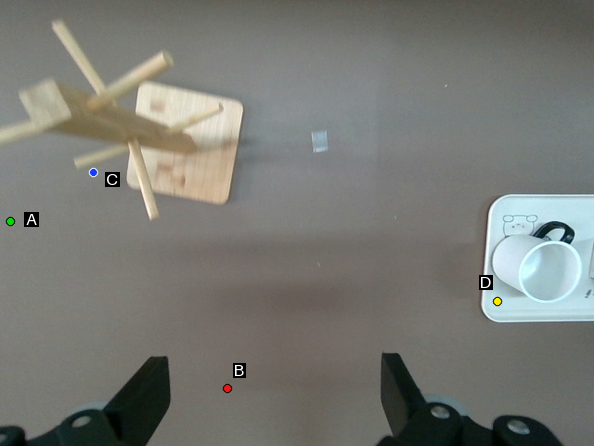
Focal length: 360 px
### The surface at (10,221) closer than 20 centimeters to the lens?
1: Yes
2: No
2

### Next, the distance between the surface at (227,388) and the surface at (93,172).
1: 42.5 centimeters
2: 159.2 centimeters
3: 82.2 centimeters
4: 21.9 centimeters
1

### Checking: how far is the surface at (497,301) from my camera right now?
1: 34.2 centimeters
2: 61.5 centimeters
2

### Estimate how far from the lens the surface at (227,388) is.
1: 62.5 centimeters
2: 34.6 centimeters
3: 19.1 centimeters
1

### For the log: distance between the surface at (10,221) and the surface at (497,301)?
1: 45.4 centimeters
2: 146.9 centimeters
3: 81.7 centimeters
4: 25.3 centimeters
3

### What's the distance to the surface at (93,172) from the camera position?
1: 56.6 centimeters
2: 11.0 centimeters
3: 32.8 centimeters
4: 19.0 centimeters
1

